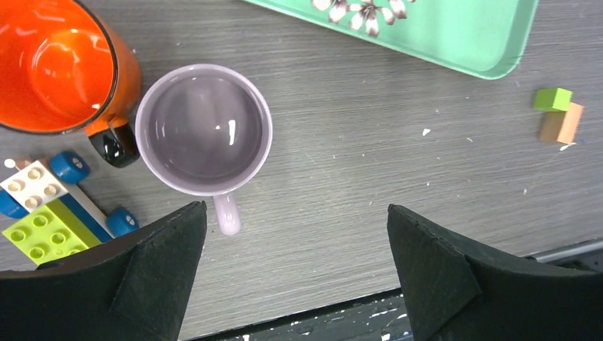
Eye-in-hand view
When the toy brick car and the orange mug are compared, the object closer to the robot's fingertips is the toy brick car.
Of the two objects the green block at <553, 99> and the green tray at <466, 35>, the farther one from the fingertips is the green block.
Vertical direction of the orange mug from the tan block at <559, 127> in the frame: up
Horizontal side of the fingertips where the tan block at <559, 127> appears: right
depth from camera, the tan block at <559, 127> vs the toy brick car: farther
